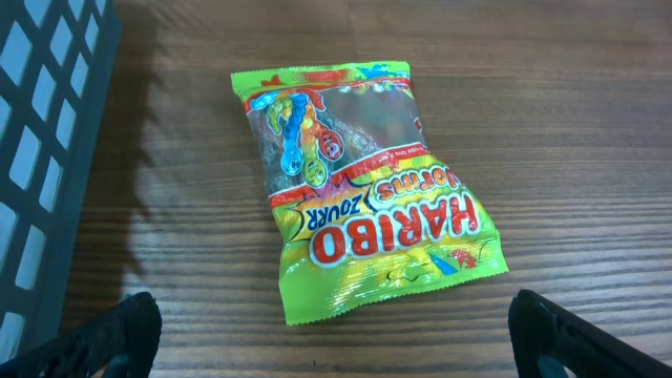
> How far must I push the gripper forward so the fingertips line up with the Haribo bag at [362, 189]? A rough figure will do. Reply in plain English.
Estimated 11 cm.
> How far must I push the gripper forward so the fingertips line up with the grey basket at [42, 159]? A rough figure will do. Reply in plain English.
Estimated 9 cm.
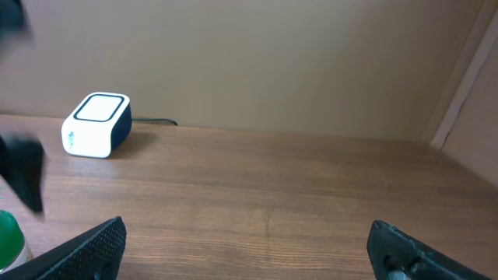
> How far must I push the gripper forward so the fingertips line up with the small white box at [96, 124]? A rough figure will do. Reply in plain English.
Estimated 35 cm.
